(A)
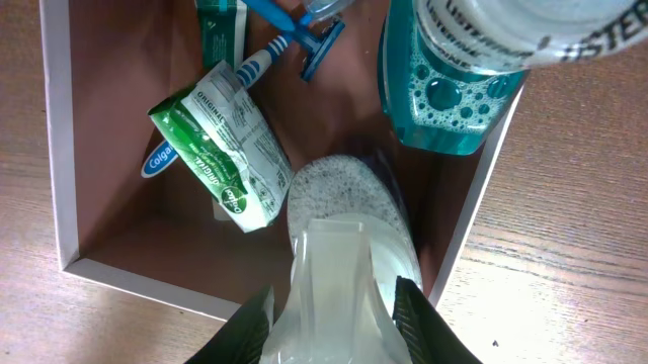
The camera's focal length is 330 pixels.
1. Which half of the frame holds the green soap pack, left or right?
Left.
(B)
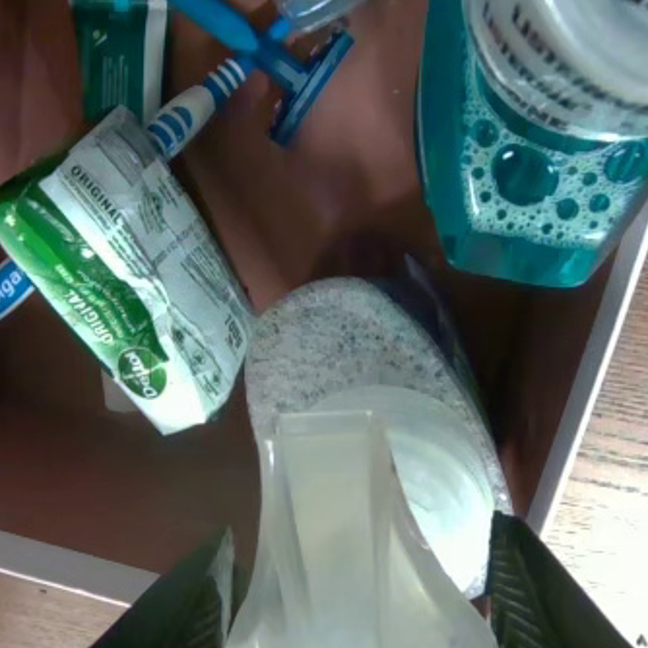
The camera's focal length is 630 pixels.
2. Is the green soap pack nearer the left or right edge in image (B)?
Left.
